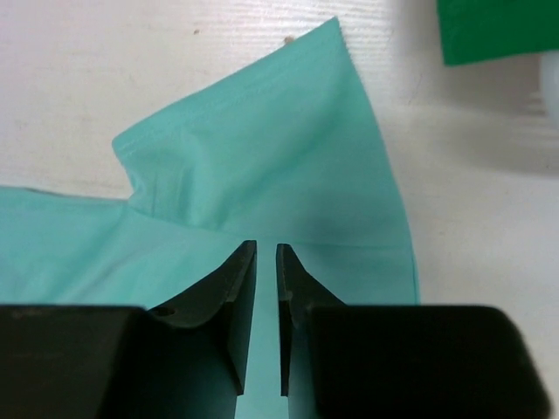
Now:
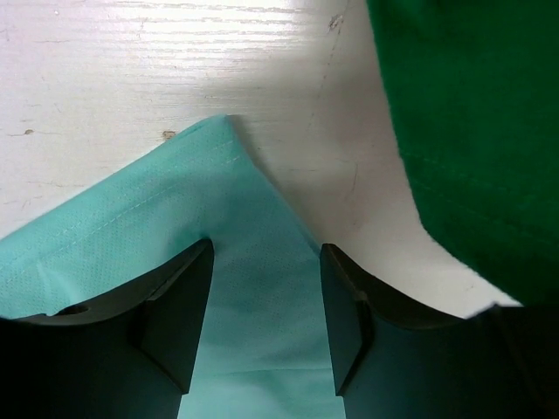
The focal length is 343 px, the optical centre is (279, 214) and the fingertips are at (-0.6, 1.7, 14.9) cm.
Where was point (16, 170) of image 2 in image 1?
[179, 60]
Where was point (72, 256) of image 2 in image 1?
[207, 124]
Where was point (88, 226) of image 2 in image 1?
[222, 104]
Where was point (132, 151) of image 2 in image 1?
[261, 51]
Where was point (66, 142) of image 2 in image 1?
[218, 41]
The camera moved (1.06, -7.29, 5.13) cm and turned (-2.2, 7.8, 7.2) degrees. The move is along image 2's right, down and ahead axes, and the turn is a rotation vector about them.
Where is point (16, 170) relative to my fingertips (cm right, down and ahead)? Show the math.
Match in image 1: (179, 60)
Lens distortion: small
Without the rotation = (179, 60) rotated by (2.2, -7.8, -7.2) degrees = (102, 53)
Shift in y = 53 - 170 = -117 px
Pixels from centre = 53 - 214 = -161 px
Depth = (focal length · move down - pixels from centre · move ahead) / shift = (343 · (-7.29) - (-161) · 5.13) / (-117) = (-2500.47 - (-825.93)) / (-117) = -1674.54 / (-117) = 14.3 cm
Right of the camera ≈ -11.2 cm
Down from the camera ≈ -1.9 cm
Offset = (right, down, depth) - fingertips = (-11.2, -1.9, 14.3) - (-0.6, 1.7, 14.9) = (-10.6, -3.6, -0.6) cm
Would the fingertips close on that exact spot? no
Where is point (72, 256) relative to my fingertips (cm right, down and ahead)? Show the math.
Match in image 1: (207, 124)
Lens distortion: small
Without the rotation = (207, 124) rotated by (2.2, -7.8, -7.2) degrees = (143, 119)
Shift in y = 119 - 256 = -137 px
Pixels from centre = 119 - 214 = -95 px
Depth = (focal length · move down - pixels from centre · move ahead) / shift = (343 · (-7.29) - (-95) · 5.13) / (-137) = (-2500.47 - (-487.35)) / (-137) = -2013.12 / (-137) = 14.7 cm
Right of the camera = (x - centre x) · depth / focal length = (72 - 279) · 14.7 / 343 = -8.9 cm
Down from the camera = (y - centre y) · depth / focal length = (256 - 214) · 14.7 / 343 = 1.8 cm
Offset = (right, down, depth) - fingertips = (-8.9, 1.8, 14.7) - (-0.6, 1.7, 14.9) = (-8.3, 0.1, -0.2) cm
Would the fingertips close on that exact spot? no
